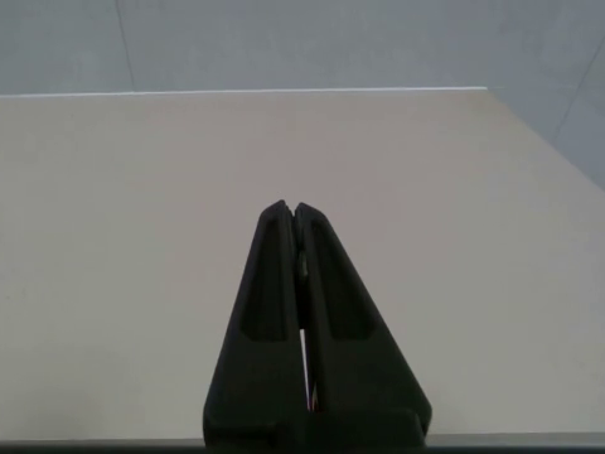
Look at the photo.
Taking the spot at (372,273) as the reference, how far behind it is the spot at (59,164) in depth? 79 millimeters
Which of these is closer to the viewer: the spot at (138,250) or the spot at (38,338)? the spot at (38,338)
Who's farther from the camera here, the spot at (34,293) or the spot at (101,389)? the spot at (34,293)
What is the distance between the camera and the spot at (82,47)? 654 millimeters
